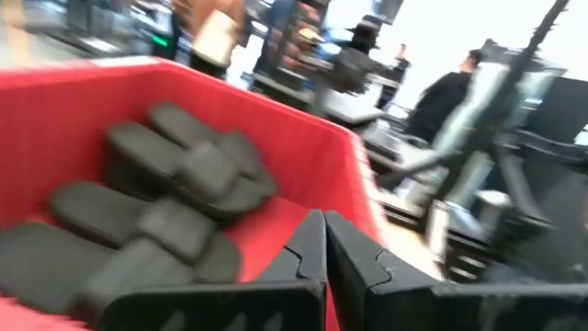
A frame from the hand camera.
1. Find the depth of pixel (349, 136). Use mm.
About 574 millimetres
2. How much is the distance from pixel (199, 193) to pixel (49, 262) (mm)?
About 186 millimetres
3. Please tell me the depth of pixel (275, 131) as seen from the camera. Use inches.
About 23.6 inches
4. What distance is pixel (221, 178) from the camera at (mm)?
About 473 millimetres
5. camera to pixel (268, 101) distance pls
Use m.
About 0.587 metres
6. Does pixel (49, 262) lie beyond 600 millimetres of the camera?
No
